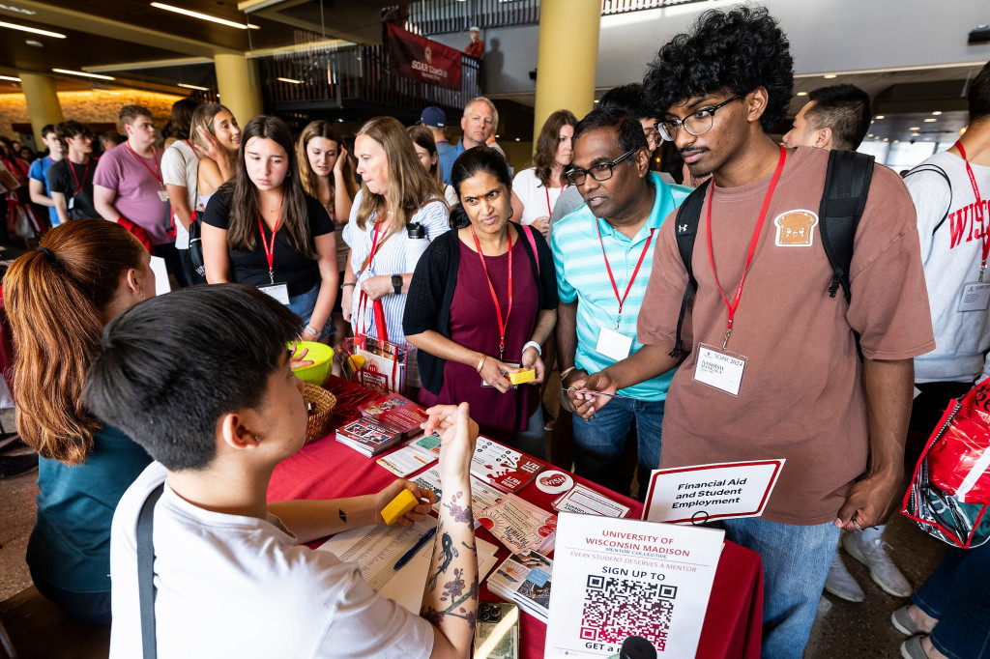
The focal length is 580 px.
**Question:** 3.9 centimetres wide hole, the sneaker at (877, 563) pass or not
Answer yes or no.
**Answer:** No

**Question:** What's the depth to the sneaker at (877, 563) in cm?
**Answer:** 165.0 centimetres

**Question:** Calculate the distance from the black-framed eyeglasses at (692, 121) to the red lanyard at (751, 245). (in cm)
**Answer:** 23.0 centimetres

